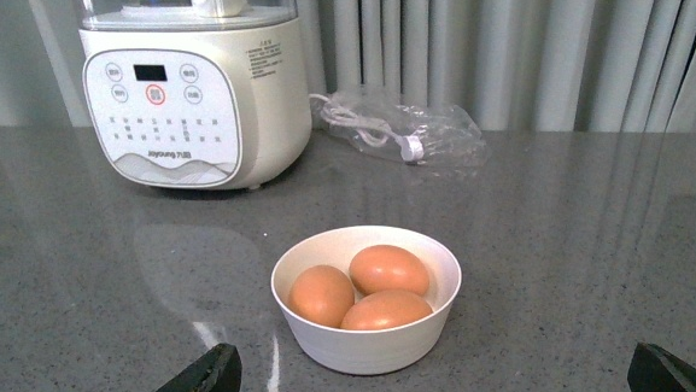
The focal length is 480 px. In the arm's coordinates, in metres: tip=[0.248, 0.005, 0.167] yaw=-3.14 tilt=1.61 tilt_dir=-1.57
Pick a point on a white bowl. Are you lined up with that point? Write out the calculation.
White bowl: at (344, 351)
Where the gripper would land if lowered straight down: below the picture
Gap right in the picture ≈ -0.035 m
Gap up in the picture ≈ 0.131 m
Picture right, in the arm's axes = (cos(yaw), sin(yaw)) = (cos(-3.14), sin(-3.14)) = (-1.000, -0.002)
Picture up, in the arm's axes = (-sin(yaw), cos(yaw)) = (0.002, -1.000)
Move = gap right · picture right + gap up · picture up = -0.035 · (-1.000, -0.002) + 0.131 · (0.002, -1.000) = (0.035, -0.131) m
Target = tip + move = (0.248, 0.005) + (0.035, -0.131) = (0.283, -0.126) m
Distance to move = √(0.035² + (-0.131)²) = 0.136 m
Lined up (within 0.02 m)? 0.136 ≥ 0.02, so no
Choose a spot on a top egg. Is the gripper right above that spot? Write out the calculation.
Top egg: at (384, 267)
Where the gripper would land if lowered straight down: below the picture
Gap right in the picture ≈ -0.013 m
Gap up in the picture ≈ 0.202 m
Picture right, in the arm's axes = (cos(yaw), sin(yaw)) = (cos(-3.14), sin(-3.14)) = (-1.000, -0.002)
Picture up, in the arm's axes = (-sin(yaw), cos(yaw)) = (0.002, -1.000)
Move = gap right · picture right + gap up · picture up = -0.013 · (-1.000, -0.002) + 0.202 · (0.002, -1.000) = (0.013, -0.202) m
Target = tip + move = (0.248, 0.005) + (0.013, -0.202) = (0.261, -0.197) m
Distance to move = √(0.013² + (-0.202)²) = 0.202 m
Lined up (within 0.02 m)? 0.202 ≥ 0.02, so no
